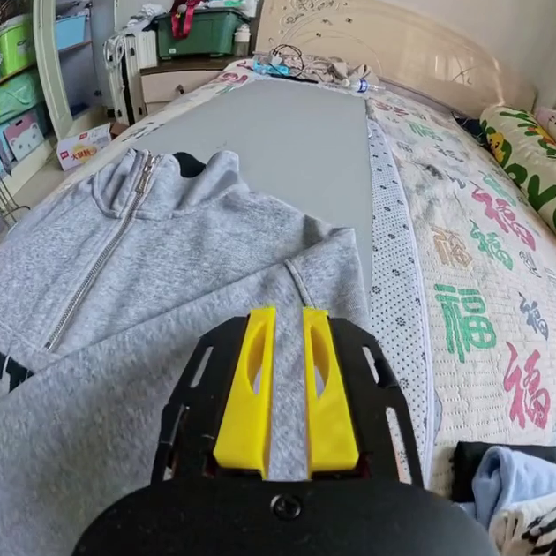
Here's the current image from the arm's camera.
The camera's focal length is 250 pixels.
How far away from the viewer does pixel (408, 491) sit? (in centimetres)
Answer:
3.8 cm
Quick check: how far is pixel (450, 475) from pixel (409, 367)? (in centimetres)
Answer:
7.2 cm
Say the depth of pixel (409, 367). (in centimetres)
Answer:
13.3 cm
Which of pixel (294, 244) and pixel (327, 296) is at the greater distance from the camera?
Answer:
Pixel (294, 244)
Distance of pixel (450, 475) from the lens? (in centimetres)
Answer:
9.1 cm
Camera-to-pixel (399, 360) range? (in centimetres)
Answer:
13.7 cm
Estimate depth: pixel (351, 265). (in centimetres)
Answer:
18.3 cm
